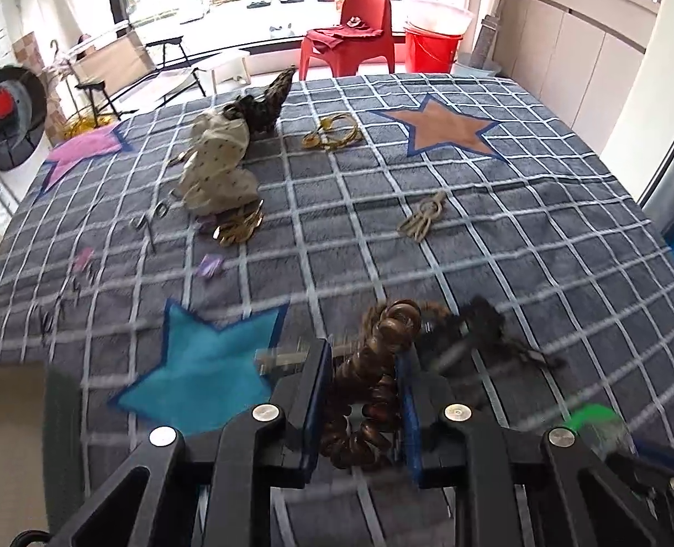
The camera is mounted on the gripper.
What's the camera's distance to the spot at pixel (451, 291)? 21.8 centimetres.
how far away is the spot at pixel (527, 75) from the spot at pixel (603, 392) 189.9 centimetres.
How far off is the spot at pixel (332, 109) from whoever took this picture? 36.9 centimetres.
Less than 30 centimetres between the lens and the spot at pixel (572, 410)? Yes.
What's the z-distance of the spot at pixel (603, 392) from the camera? 16.5 centimetres.
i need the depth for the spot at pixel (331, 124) 34.1 centimetres.
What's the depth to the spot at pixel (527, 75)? 141.3 centimetres.
